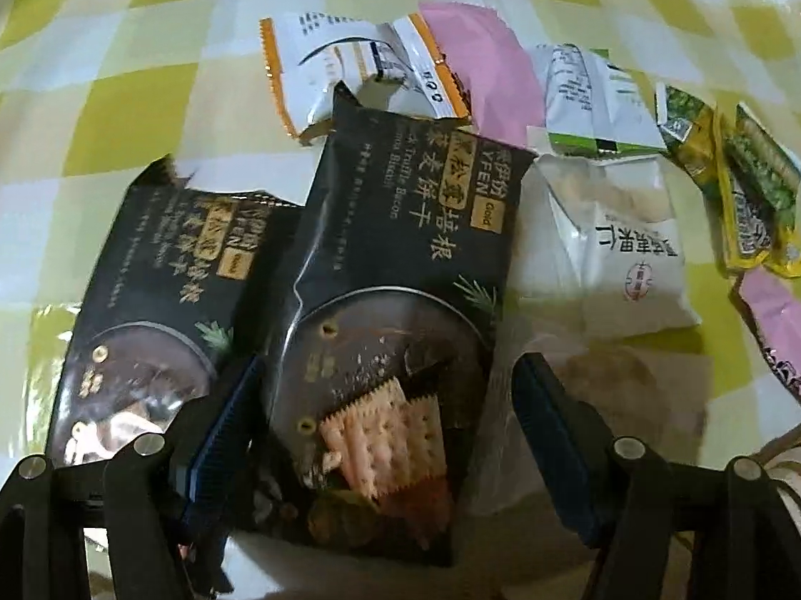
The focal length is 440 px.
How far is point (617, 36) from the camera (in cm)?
20.3
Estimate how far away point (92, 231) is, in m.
0.129
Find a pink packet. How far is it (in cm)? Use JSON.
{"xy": [475, 41], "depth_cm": 15.5}
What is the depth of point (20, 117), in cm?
14.5
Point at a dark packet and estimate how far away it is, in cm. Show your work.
Location: (393, 273)
Endpoints: (277, 305), (492, 349)
Size in pixels = sqrt((492 - 277)^2 + (349 - 305)^2) = 219 px
True size: about 5.2 cm
Distance = focal length * true size / size in pixels = 440 * 5.2 / 219 = 10.4 cm
